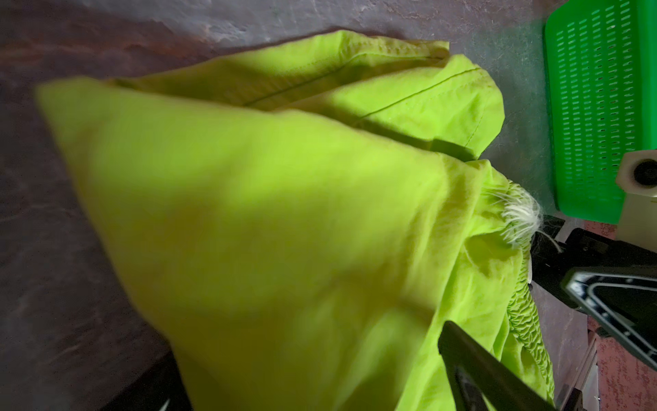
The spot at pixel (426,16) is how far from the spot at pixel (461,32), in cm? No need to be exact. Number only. 6
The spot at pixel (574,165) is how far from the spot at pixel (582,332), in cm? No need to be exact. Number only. 39
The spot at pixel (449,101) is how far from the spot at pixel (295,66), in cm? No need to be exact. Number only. 10
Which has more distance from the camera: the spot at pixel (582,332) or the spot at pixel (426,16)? spot at pixel (582,332)
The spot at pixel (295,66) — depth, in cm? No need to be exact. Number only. 12
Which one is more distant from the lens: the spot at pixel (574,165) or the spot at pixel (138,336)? spot at pixel (574,165)
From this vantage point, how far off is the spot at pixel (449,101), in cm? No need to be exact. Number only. 15
